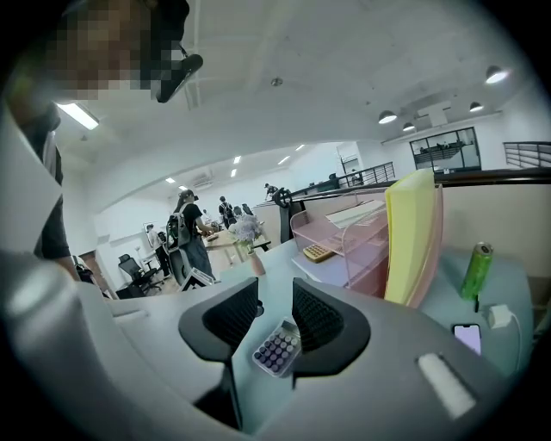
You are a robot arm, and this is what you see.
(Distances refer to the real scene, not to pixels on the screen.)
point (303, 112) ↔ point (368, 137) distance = 338 centimeters
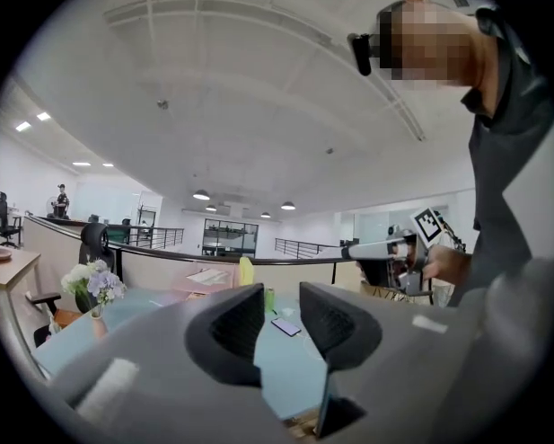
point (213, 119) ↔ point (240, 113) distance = 69 centimeters
